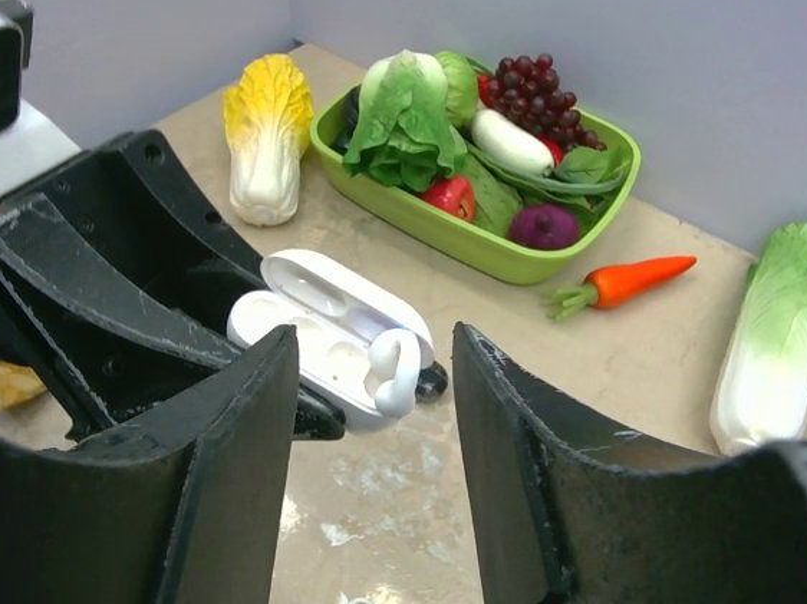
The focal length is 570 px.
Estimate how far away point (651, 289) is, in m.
0.633
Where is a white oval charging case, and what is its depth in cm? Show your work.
Pixel: (341, 310)
Edges: (305, 380), (367, 280)
Size in pixels = sqrt((367 - 305)**2 + (380 - 280)**2) = 118 px
Real size ~ 3.8 cm
Distance from the camera = focal length * real size / size in pixels = 570 * 3.8 / 118 = 18.4 cm
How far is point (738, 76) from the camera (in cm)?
58.3
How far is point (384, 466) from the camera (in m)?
0.487
